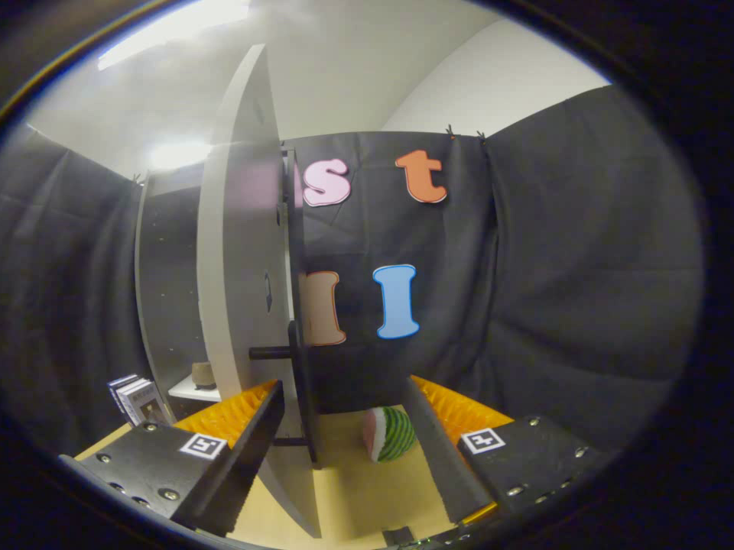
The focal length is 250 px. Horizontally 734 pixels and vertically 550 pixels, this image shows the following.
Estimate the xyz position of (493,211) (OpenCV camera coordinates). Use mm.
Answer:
(637, -364, 1108)

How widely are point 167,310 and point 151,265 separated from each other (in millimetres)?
153

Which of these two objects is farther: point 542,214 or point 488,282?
point 488,282

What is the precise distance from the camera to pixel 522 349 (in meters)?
0.90

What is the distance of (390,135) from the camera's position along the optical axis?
1049 mm

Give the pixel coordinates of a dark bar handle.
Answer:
[300,382]

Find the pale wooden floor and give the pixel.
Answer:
[354, 488]

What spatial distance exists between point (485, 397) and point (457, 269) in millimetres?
770

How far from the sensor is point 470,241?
1112 millimetres

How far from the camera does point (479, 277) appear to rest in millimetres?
1142

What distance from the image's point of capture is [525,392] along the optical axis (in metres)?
0.82

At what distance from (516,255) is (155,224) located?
131.0cm

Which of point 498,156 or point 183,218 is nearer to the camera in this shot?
point 183,218

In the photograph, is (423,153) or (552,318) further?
(423,153)

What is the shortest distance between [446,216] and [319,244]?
0.61 metres

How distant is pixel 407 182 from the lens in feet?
3.52

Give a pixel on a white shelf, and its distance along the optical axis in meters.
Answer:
(191, 391), 0.457 meters

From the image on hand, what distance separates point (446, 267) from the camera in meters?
1.14

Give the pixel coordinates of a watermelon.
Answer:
[391, 434]

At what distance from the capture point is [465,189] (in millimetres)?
1120

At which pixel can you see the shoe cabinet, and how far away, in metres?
(170, 290), 0.546 metres

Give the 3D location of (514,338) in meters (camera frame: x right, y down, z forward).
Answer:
(0.668, 0.311, 0.948)
